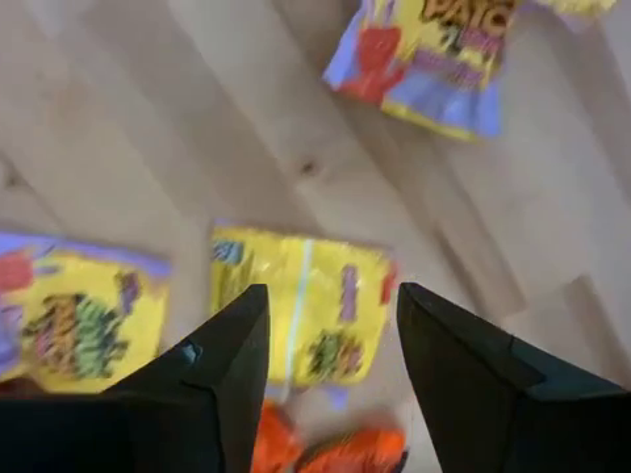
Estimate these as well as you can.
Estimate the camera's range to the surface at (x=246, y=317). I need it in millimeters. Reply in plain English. I'd estimate 83 millimeters.
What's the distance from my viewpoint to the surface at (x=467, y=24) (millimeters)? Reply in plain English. Around 144 millimeters.
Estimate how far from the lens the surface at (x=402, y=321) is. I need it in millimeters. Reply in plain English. About 106 millimeters.
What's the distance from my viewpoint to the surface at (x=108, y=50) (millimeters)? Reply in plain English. Looks like 159 millimeters.
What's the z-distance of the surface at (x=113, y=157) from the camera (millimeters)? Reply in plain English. The depth is 171 millimeters.
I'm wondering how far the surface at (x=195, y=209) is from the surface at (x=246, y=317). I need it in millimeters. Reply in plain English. It's about 107 millimeters.
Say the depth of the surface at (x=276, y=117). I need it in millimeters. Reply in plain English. Around 169 millimeters.
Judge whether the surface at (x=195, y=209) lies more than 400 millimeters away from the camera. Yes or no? No.
